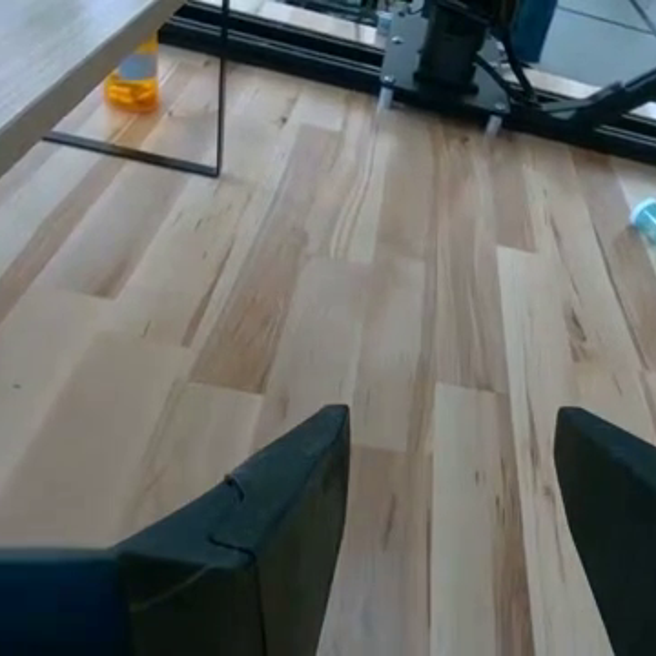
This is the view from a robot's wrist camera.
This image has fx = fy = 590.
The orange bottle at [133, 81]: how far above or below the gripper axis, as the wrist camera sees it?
3.3 inches up
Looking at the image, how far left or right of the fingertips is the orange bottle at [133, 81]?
8.6 inches to the left
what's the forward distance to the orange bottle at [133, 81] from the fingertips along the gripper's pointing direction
about 14.9 inches
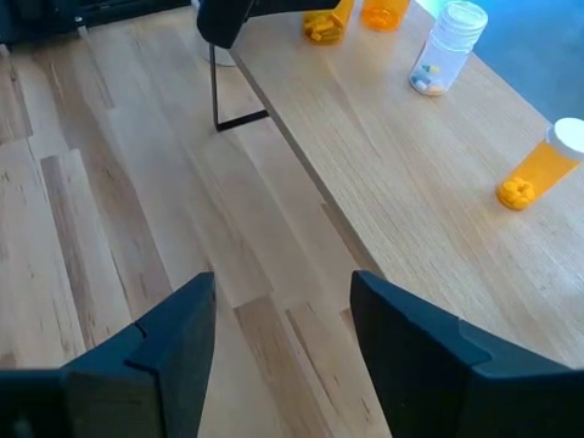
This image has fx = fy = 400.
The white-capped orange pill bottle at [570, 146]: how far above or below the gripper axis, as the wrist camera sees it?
0.7 inches up
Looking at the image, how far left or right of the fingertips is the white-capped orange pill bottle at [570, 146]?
6.4 inches to the right
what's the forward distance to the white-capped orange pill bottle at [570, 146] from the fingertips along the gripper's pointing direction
about 4.6 inches
